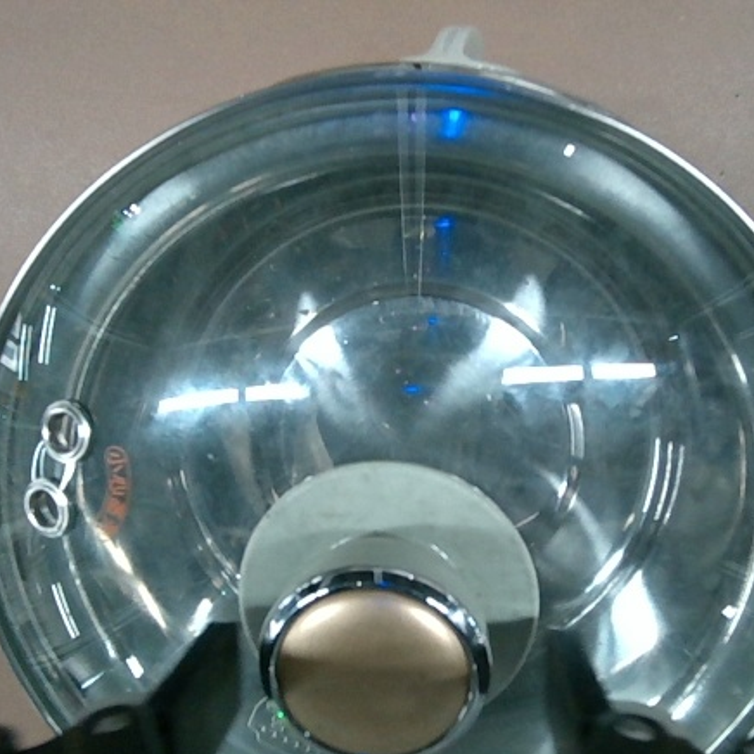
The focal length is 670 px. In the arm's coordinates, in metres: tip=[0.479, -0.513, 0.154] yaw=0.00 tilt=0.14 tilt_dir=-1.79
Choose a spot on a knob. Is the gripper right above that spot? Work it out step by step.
Knob: pixel (386, 706)
Spot straight below the gripper: (392, 675)
Offset right in the picture ≈ 0.003 m
Offset up in the picture ≈ 0.016 m (as if seen from straight overhead; perspective puts the point's pixel below the landing spot)
Picture right, in the arm's axes = (cos(yaw), sin(yaw)) = (cos(0.00), sin(0.00)) = (1.000, 0.000)
Picture up, in the arm's axes = (-sin(yaw), cos(yaw)) = (0.000, 1.000)
Move = offset right × picture right + offset up × picture up = 0.003 × (1.000, 0.000) + 0.016 × (0.000, 1.000) = (0.003, 0.016) m
Target = tip + move = (0.479, -0.513) + (0.003, 0.016) = (0.482, -0.497) m
Length of the move = √(0.003² + 0.016²) = 0.016 m
Lined up (within 0.02 m)? 0.016 < 0.02, so yes
